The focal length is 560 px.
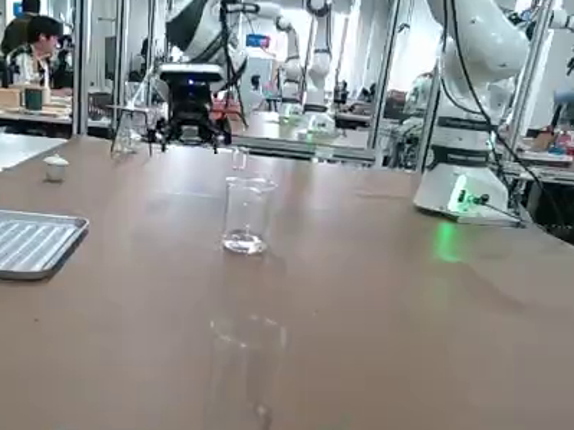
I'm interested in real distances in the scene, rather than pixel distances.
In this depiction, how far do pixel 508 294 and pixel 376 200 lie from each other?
0.594 meters

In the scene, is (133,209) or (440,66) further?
(440,66)

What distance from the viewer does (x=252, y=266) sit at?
746 millimetres

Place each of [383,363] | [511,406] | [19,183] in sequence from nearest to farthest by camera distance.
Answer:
1. [511,406]
2. [383,363]
3. [19,183]

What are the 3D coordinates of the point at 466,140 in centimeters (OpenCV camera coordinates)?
(38.4, -15.8, 127.3)

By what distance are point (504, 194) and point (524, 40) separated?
1.072 feet

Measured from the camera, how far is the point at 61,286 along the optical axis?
587mm

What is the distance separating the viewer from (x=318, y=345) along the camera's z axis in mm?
539

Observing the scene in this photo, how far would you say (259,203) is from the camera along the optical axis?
0.798 meters

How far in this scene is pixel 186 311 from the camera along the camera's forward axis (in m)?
0.570

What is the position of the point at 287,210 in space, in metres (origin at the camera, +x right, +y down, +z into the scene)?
(-0.002, -0.007, 1.121)

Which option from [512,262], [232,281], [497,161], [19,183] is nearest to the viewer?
[232,281]

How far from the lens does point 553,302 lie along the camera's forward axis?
76.9cm

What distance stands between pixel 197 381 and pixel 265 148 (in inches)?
86.80

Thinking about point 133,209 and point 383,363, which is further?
point 133,209

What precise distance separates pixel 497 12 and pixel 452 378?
2.792 ft

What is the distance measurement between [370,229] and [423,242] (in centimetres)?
10.0

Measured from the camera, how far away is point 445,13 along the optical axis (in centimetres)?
112.9

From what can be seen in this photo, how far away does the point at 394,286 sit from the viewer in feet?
2.444

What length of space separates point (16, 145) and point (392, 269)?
1222mm

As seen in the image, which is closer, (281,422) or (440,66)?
(281,422)

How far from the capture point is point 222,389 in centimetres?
12.7

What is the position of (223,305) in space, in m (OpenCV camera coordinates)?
(-0.070, 0.099, 0.602)
